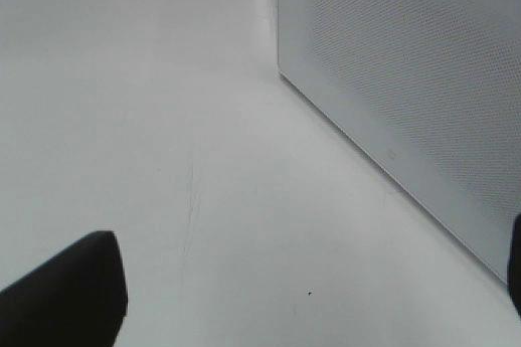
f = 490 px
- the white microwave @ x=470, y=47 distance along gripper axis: 8 inches.
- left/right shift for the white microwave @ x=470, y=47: 4 inches to the right.
